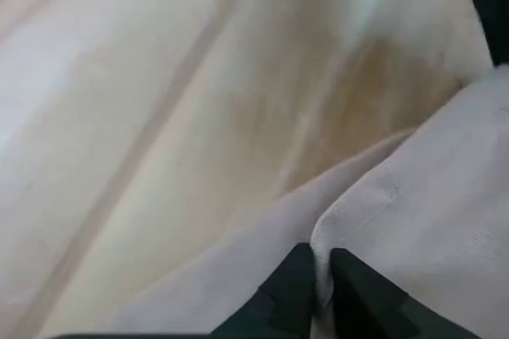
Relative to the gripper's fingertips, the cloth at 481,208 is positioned 6 centimetres to the right, 1 centimetre up and 2 centimetres forward.
